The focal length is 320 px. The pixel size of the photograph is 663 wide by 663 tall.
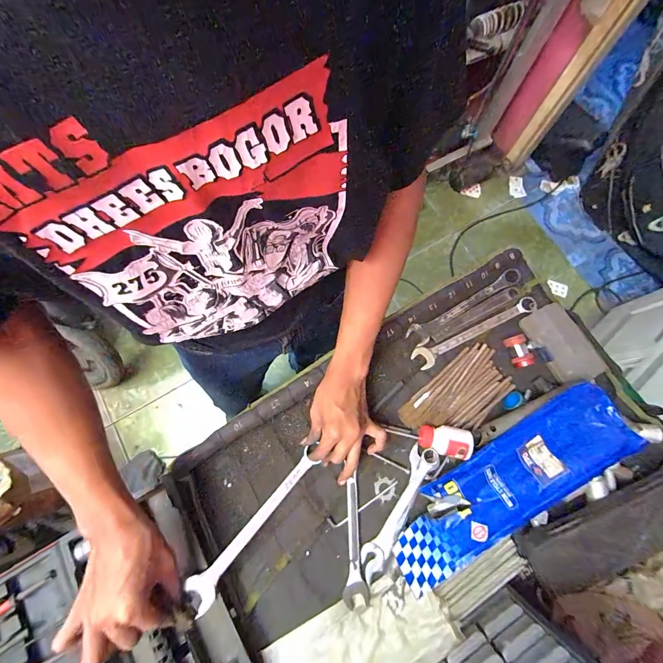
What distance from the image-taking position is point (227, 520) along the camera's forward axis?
455 millimetres

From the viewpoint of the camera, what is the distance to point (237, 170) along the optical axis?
18.3cm

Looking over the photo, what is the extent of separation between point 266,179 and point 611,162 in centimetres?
173.3

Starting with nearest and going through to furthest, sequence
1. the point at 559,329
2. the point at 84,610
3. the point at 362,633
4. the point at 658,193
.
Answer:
the point at 84,610
the point at 362,633
the point at 559,329
the point at 658,193

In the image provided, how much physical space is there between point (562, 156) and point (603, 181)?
0.220m

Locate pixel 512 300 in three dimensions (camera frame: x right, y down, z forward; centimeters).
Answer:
(30.3, -5.2, 54.3)

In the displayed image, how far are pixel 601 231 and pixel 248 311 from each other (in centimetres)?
161.0

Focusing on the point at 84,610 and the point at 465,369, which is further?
the point at 465,369

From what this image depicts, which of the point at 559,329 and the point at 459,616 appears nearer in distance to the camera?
the point at 459,616

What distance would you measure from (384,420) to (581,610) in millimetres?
323

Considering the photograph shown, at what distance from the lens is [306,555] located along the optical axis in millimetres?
448

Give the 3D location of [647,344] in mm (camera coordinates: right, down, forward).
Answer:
(915, 38, 938)

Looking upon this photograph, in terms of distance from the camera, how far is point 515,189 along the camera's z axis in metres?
1.455

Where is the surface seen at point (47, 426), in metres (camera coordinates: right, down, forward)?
(-0.277, 0.093, 0.316)

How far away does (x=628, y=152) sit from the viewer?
126.2 centimetres

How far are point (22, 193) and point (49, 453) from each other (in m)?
0.281

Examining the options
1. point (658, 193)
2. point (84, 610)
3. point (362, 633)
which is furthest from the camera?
point (658, 193)

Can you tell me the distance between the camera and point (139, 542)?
35.1 centimetres

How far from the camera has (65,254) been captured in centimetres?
19.1

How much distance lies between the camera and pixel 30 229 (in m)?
0.170

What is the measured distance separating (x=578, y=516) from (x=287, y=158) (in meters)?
0.569

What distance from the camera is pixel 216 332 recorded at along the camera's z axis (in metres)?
0.345

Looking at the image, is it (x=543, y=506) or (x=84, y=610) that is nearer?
(x=84, y=610)
